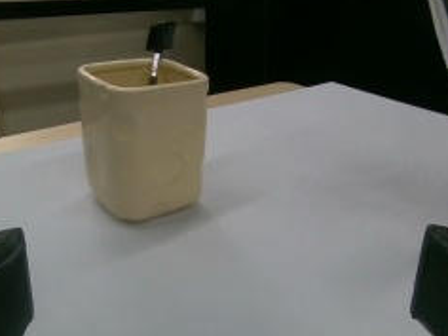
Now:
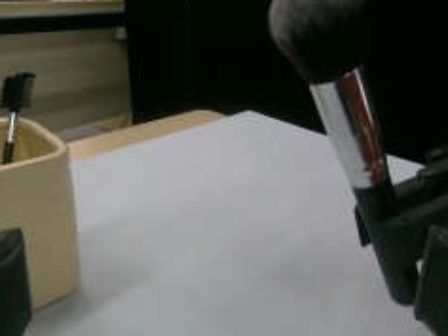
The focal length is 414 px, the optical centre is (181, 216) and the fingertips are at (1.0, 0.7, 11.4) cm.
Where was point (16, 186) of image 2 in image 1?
[172, 101]
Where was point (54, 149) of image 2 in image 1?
[195, 78]
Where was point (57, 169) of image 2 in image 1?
[199, 93]
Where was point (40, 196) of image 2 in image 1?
[186, 113]
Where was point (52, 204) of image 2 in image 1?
[193, 121]
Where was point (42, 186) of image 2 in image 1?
[188, 105]
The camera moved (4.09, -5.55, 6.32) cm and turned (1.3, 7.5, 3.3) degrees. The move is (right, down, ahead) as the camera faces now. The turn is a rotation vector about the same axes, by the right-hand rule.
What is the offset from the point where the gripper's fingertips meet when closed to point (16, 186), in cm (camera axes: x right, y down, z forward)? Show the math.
Match in image 1: (172, 101)
Lens distortion: small
Without the rotation = (172, 101) rotated by (-1.3, -7.5, -3.3) degrees = (111, 112)
Parallax in x = 111 - 16 = 95 px
Pixels from centre = 111 - 181 = -70 px
Depth = (focal length * move right - pixels from centre * move ahead) / parallax = (414 * 4.09 - (-70) * 6.32) / 95 = (1693.26 - (-442.4)) / 95 = 2135.66 / 95 = 22.5 cm
Right of the camera = (x - centre x) * depth / focal length = (16 - 181) * 22.5 / 414 = -9.0 cm
Down from the camera = (y - centre y) * depth / focal length = (186 - 216) * 22.5 / 414 = -1.6 cm
From the fingertips = (right, down, depth) - fingertips = (-9.0, -1.6, 22.5) - (1.0, 0.7, 11.4) = (-10.0, -2.3, 11.1) cm
Between the fingers? no
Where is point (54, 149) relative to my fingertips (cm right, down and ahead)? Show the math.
Match in image 1: (195, 78)
Lens distortion: small
Without the rotation = (195, 78) rotated by (-1.3, -7.5, -3.3) degrees = (133, 89)
Parallax in x = 133 - 54 = 79 px
Pixels from centre = 133 - 181 = -48 px
Depth = (focal length * move right - pixels from centre * move ahead) / parallax = (414 * 4.09 - (-48) * 6.32) / 79 = (1693.26 - (-303.36)) / 79 = 1996.62 / 79 = 25.3 cm
Right of the camera = (x - centre x) * depth / focal length = (54 - 181) * 25.3 / 414 = -7.8 cm
Down from the camera = (y - centre y) * depth / focal length = (149 - 216) * 25.3 / 414 = -4.1 cm
From the fingertips = (right, down, depth) - fingertips = (-7.8, -4.1, 25.3) - (1.0, 0.7, 11.4) = (-8.8, -4.8, 13.9) cm
Between the fingers? no
